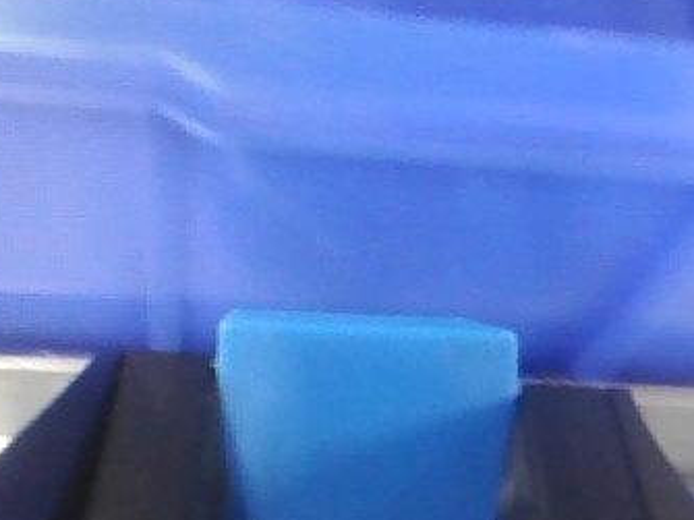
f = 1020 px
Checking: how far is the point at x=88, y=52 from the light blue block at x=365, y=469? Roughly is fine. A straight line from the point at x=88, y=52 to the light blue block at x=365, y=469 would be 0.12 m long.
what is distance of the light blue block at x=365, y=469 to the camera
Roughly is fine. In this image, the depth of the light blue block at x=365, y=469 is roughly 0.11 m.
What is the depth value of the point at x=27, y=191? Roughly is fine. The distance between the lens and the point at x=27, y=191 is 0.26 m.
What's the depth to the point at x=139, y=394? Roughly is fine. Looking through the camera, the point at x=139, y=394 is about 0.11 m away.
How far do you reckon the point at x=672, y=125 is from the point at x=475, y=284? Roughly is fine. Taking depth into account, the point at x=672, y=125 and the point at x=475, y=284 are 0.09 m apart.
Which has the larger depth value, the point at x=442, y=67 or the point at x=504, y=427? Comparing the point at x=442, y=67 with the point at x=504, y=427, the object at greater depth is the point at x=442, y=67.
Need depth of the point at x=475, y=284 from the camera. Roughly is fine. The image puts the point at x=475, y=284 at a depth of 0.30 m.
